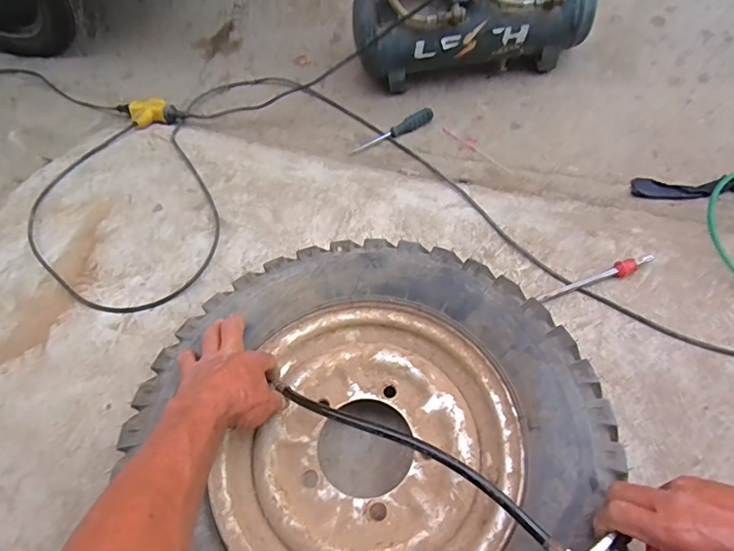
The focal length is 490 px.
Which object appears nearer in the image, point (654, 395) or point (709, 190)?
point (654, 395)

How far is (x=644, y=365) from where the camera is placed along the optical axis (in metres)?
0.67

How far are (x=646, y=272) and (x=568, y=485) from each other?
1.388 ft

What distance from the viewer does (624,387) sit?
0.65 m

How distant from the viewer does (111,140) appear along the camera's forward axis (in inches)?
39.96

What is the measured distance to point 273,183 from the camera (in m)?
0.90

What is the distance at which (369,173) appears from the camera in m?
0.94

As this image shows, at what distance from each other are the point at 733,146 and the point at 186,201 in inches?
39.91

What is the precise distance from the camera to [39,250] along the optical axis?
0.84m

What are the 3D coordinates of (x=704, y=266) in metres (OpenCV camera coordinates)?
(0.526, -0.014, 0.760)

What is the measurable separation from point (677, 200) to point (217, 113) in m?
0.94

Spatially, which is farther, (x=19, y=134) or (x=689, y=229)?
(x=19, y=134)

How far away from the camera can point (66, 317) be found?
0.76m

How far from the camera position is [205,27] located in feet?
4.00

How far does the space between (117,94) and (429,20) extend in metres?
0.75

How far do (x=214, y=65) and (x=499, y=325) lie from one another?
97.0 centimetres

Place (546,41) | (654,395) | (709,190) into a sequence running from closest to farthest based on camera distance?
(654,395), (709,190), (546,41)

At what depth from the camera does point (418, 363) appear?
0.59m

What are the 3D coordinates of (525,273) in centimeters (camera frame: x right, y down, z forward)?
(25.0, -0.3, 76.9)

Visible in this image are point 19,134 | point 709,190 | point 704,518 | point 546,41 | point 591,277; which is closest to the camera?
point 704,518

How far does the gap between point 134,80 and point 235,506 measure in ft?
3.42

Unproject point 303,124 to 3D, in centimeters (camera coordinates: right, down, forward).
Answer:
(-13.6, -32.1, 103.8)

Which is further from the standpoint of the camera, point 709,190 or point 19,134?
point 19,134
